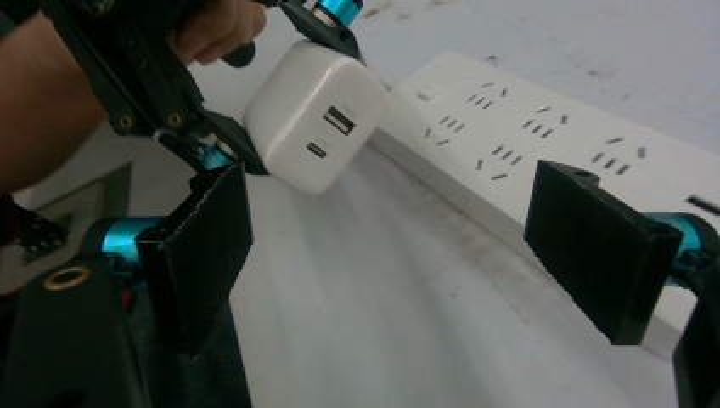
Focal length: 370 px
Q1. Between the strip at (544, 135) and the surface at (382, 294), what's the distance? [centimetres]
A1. 12.7 centimetres

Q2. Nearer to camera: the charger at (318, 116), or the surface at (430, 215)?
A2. The charger at (318, 116)

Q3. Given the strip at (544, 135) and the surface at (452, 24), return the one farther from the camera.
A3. The surface at (452, 24)

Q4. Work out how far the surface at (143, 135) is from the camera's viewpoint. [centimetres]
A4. 15.6 centimetres

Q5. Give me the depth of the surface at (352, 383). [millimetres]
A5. 186 millimetres

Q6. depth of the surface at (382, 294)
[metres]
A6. 0.209 metres

